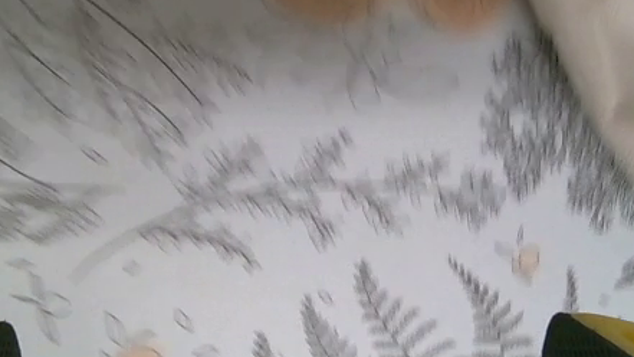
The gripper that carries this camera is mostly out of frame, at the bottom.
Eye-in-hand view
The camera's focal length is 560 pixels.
[request] How far must the fingertips go to be at the fabric at column 279, row 243?
[reply] Measured from the fingertips, the fabric at column 279, row 243 is 0.071 metres away.
